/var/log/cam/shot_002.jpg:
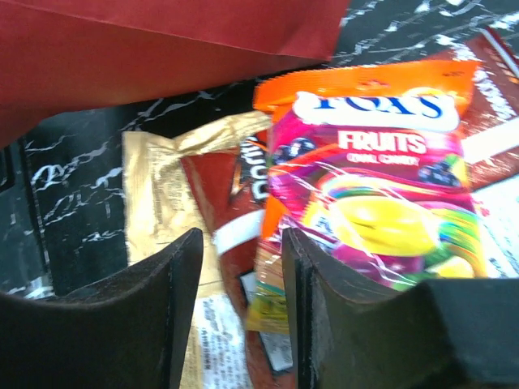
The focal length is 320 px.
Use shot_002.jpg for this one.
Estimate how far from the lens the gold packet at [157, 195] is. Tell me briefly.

Maybe 22.8 cm.

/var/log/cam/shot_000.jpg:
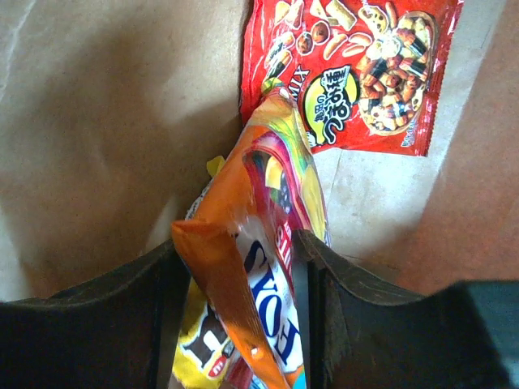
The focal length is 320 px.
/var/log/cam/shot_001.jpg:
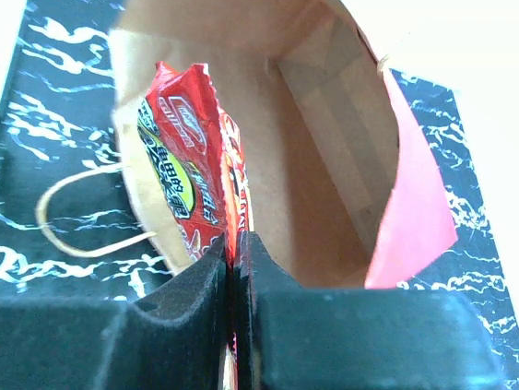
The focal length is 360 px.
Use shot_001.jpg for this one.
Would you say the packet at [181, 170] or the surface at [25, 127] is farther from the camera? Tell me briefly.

The surface at [25, 127], it's more distant.

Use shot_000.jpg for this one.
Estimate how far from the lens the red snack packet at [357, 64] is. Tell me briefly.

19.1 cm.

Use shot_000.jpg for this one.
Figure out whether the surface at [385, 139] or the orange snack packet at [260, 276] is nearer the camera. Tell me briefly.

Closer: the orange snack packet at [260, 276]

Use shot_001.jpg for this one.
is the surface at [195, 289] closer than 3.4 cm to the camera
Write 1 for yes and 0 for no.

0

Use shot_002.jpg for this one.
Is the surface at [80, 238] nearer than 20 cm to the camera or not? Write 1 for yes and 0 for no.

0

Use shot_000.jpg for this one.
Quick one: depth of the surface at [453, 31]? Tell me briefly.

It's roughly 18.7 cm from the lens.

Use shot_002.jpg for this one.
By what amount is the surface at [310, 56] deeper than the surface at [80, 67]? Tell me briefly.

Roughly 11.1 cm.

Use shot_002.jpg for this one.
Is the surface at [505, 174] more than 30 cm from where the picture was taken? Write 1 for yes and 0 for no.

0

